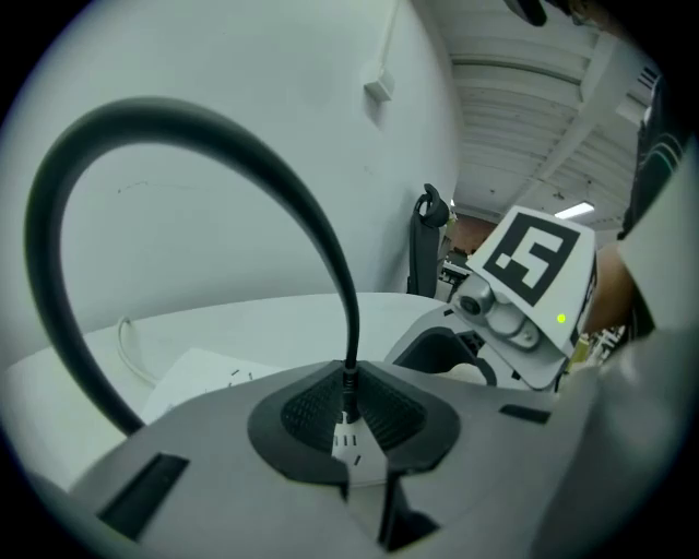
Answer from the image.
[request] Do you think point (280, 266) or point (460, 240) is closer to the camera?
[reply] point (280, 266)
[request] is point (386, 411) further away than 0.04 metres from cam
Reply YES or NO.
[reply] YES
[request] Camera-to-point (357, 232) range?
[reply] approx. 0.508 metres
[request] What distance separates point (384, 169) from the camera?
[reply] approx. 0.497 metres
